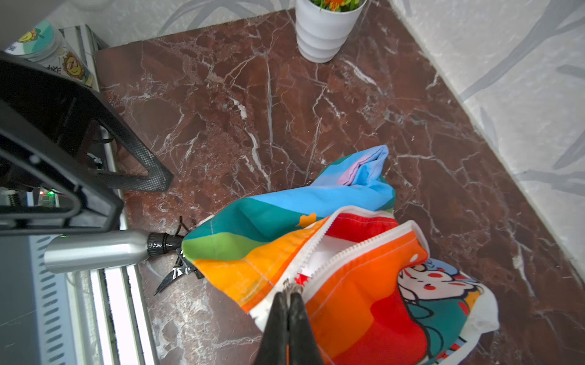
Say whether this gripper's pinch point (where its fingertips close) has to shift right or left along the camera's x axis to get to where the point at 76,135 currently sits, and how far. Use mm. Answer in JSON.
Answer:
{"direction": "left", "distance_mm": 137}

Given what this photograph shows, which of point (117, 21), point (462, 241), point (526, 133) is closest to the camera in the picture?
point (462, 241)

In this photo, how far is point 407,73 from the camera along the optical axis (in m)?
0.480

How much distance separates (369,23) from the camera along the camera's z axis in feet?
1.686

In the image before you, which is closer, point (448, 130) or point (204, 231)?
point (204, 231)

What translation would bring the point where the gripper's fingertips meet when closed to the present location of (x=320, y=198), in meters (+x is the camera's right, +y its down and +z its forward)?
(0.036, -0.037, 0.109)

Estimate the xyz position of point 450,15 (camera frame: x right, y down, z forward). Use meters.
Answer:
(0.375, -0.357, 0.465)

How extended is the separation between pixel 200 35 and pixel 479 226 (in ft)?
2.217

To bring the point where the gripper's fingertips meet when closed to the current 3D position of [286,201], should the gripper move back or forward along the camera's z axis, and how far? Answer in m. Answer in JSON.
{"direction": "forward", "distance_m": 0.097}

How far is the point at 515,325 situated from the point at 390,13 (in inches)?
26.53

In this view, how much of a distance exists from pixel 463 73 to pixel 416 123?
0.183 meters

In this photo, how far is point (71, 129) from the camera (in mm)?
135

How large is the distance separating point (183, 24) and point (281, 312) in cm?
63.9

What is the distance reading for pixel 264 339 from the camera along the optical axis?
6.4cm

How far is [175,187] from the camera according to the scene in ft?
1.160

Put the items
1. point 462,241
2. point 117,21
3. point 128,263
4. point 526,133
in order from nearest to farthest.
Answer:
point 128,263 → point 462,241 → point 526,133 → point 117,21

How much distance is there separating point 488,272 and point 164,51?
2.429ft

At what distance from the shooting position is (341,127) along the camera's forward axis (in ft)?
1.377

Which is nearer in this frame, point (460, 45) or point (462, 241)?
point (462, 241)

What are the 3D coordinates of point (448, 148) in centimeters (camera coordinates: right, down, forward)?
(34.3, -6.9, 43.0)

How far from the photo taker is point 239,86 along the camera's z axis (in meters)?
0.424

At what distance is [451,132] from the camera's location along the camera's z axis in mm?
443

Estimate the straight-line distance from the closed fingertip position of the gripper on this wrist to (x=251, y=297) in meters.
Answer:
0.017

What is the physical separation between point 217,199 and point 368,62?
0.443m

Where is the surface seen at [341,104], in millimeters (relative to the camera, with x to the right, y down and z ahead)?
(119, -158, 436)

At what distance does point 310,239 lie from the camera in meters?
0.122

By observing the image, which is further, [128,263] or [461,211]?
[461,211]
